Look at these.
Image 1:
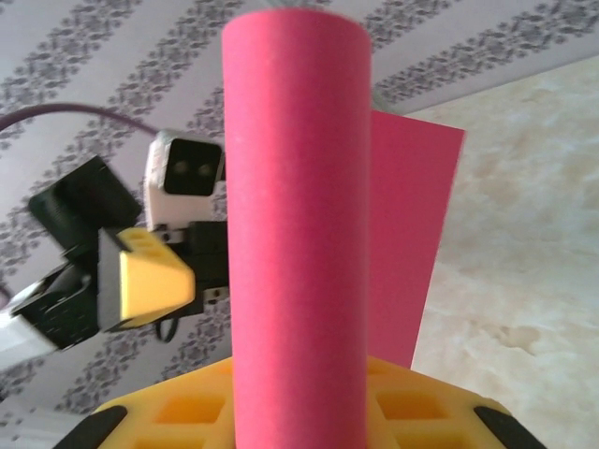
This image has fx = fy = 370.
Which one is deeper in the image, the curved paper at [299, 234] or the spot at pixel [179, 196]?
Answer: The spot at pixel [179, 196].
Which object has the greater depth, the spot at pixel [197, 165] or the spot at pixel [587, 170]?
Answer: The spot at pixel [587, 170].
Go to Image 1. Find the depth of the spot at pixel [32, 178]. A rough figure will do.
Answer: 651 mm.
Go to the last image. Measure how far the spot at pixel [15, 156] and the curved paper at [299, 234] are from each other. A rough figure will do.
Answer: 784 mm.
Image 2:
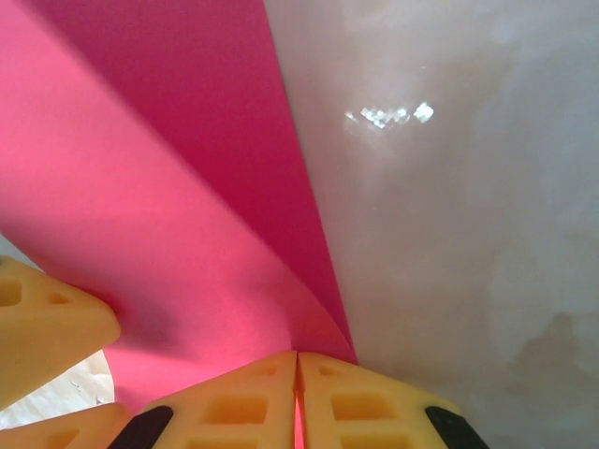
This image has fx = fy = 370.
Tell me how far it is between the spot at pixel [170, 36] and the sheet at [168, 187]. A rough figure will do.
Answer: 32 mm.
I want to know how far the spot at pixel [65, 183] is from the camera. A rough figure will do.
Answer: 99 mm.
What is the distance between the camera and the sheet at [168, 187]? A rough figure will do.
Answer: 86 mm.
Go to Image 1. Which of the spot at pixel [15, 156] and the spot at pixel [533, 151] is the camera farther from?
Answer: The spot at pixel [15, 156].
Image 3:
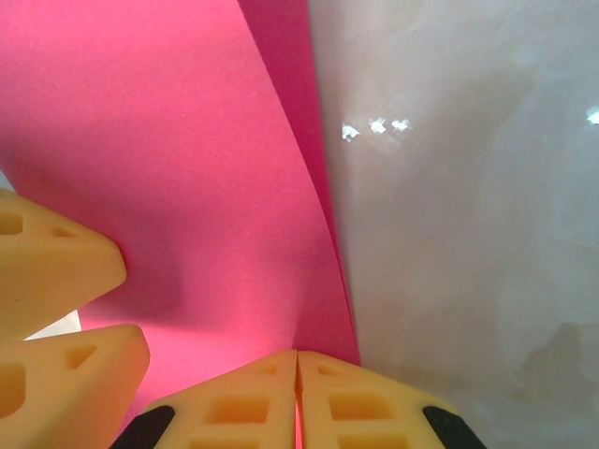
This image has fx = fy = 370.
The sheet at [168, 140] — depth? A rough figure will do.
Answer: 84 mm.
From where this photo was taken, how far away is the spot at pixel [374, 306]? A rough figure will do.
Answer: 79 mm.
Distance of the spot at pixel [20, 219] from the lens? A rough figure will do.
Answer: 90 mm.
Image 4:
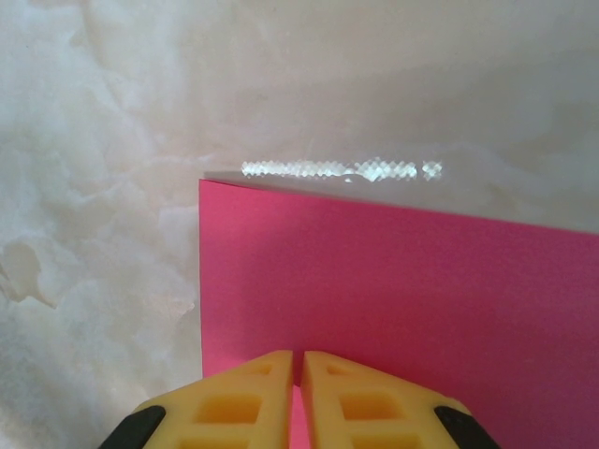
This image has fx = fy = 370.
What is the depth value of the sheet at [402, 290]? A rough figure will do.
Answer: 76 mm.
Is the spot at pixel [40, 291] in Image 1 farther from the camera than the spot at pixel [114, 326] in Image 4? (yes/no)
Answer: Yes.
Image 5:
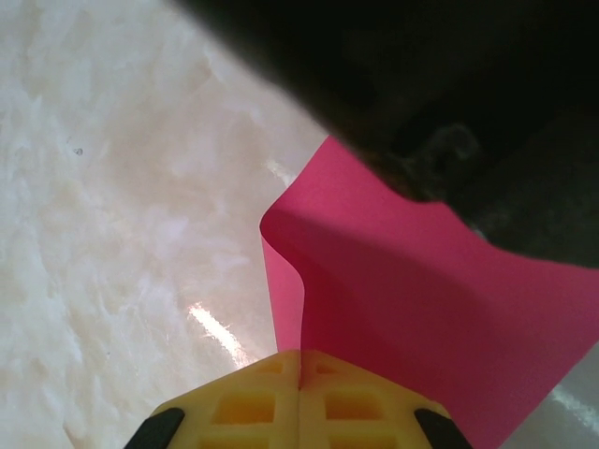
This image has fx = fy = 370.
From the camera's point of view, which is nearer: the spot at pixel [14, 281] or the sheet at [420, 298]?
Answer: The sheet at [420, 298].
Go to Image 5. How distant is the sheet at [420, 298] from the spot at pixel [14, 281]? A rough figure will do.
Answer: 187 mm.
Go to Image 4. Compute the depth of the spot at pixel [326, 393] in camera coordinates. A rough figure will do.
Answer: 68 mm.
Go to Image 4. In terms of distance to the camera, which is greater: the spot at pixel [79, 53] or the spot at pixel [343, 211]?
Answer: The spot at pixel [79, 53].
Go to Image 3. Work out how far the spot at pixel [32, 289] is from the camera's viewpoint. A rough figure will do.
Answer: 80 mm.
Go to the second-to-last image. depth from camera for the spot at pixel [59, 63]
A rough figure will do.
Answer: 107 mm.
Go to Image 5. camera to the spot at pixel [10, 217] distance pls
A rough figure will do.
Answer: 183 mm.
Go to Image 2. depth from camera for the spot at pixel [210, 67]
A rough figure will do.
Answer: 71 mm.
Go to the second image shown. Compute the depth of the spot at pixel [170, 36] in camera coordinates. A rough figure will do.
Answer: 72 mm.
